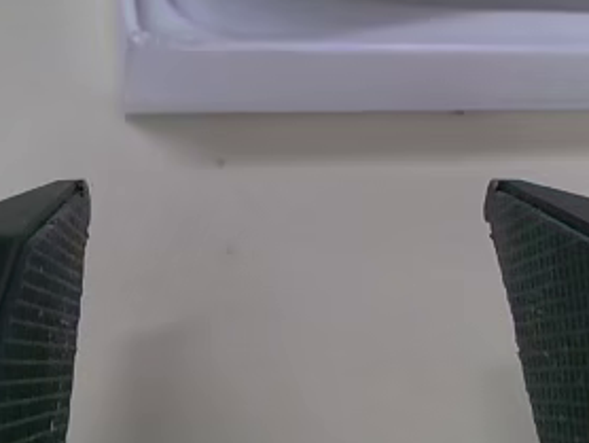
Is it more than 0.22 m from the camera to the surface at [176, 170]? Answer yes or no. -> no
Tell me the distance from the viewpoint to the surface at [13, 429]. [m] Digits only. -> 0.068
Is the surface at [511, 140] in excess of 0.2 m from the lens? Answer yes or no. -> no
Which one is more in the foreground, the surface at [5, 342] or the surface at [229, 45]? -> surface at [5, 342]
Along the viewing direction, how far away is the surface at [246, 119] in m? Digits only. -> 0.144
What's the 3D distance the surface at [511, 140] to the surface at [229, 45] in m? Digits only. -> 0.055
Would you say the surface at [456, 138] sits under 0.2 m away from the camera? Answer yes or no. -> yes
